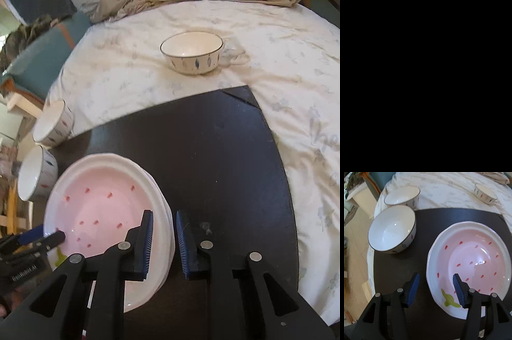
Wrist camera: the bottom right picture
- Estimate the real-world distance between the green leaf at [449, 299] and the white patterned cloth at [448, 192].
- 34.4cm
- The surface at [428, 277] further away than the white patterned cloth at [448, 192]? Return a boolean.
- false
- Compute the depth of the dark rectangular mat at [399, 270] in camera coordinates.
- 17.5cm
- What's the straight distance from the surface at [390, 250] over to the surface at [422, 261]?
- 7.5cm
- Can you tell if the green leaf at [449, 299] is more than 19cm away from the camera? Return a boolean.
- false
